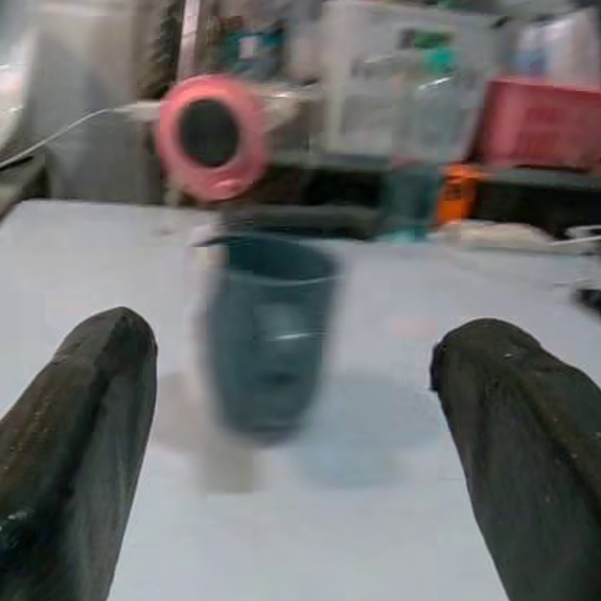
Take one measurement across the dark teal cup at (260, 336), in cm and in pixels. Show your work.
Real size ≈ 5.8 cm
Opposite edges: (206, 327), (324, 348)
Apparent size = √((324 - 206)² + (348 - 327)²) = 120 px
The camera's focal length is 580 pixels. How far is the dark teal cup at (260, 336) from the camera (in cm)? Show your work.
Depth = focal length · real size / apparent size = 580 · 5.8 / 120 = 28.0 cm
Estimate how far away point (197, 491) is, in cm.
28.3
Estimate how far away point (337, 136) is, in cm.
81.5
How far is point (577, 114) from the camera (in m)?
0.860
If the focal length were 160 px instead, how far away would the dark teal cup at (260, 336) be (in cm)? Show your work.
Depth = focal length · real size / apparent size = 160 · 5.8 / 120 = 7.7 cm
